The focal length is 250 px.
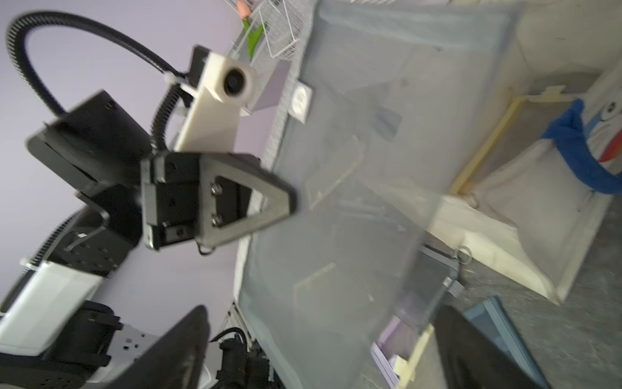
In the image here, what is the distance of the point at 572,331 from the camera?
10.86 inches

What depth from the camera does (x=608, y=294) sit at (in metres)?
0.266

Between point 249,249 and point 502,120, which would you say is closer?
point 249,249

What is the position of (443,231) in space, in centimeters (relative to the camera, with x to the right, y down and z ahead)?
(19.4, 5.0, 36.2)

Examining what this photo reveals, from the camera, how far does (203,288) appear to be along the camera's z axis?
817 mm

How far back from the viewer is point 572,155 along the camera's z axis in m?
0.173

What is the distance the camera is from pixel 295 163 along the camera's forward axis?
0.514ft

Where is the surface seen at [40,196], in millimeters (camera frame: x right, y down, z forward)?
(-636, 3, 622)

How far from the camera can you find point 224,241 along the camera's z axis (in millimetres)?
174

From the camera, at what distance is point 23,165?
0.598 metres

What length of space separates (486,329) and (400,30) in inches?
14.84

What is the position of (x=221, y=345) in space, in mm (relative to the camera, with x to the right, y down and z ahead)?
(-183, 286, 544)

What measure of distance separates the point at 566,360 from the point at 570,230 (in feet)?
0.436

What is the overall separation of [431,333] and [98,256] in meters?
0.421

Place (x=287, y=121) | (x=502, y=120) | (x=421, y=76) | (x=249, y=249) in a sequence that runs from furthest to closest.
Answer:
(x=502, y=120)
(x=249, y=249)
(x=287, y=121)
(x=421, y=76)

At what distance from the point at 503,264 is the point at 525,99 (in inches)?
8.76

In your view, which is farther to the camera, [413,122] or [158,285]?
[158,285]

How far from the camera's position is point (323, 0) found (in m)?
0.131

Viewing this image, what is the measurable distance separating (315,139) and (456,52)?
0.260 feet

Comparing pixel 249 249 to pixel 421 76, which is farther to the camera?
pixel 249 249

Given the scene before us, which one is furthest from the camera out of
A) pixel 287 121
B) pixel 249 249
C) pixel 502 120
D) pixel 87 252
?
pixel 502 120

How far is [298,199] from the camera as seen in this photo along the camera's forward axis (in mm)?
158

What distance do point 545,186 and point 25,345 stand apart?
0.520 meters
